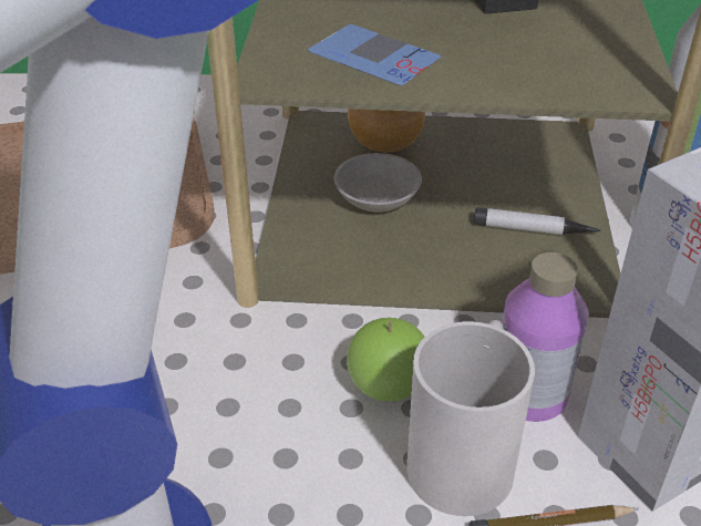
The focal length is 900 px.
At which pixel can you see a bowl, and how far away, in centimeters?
(378, 181), 86.5 centimeters

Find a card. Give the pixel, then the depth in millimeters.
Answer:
[374,54], 671 millimeters

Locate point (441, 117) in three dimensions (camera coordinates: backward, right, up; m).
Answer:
(-0.958, 0.096, 0.154)

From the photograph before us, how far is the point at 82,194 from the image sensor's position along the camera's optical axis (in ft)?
1.144

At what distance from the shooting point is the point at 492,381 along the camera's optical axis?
60.8 centimetres

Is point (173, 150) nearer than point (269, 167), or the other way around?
point (173, 150)

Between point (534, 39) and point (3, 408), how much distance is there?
0.472 meters

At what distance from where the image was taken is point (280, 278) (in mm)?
767

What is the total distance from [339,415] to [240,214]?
0.168 metres

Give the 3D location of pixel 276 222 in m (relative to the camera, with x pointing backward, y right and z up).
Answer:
(-0.825, -0.068, 0.037)

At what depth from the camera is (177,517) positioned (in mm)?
558

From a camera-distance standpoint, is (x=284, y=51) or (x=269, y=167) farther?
(x=269, y=167)

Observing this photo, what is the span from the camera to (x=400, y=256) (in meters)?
0.789

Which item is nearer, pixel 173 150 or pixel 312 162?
pixel 173 150

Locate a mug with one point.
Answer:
(463,439)

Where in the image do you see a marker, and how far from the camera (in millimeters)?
[528, 222], 803 millimeters

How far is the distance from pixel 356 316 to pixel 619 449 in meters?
0.236

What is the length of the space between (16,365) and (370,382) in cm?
28.5

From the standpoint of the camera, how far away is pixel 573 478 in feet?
2.036

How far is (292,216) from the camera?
0.831m

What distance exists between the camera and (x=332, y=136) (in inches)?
36.66
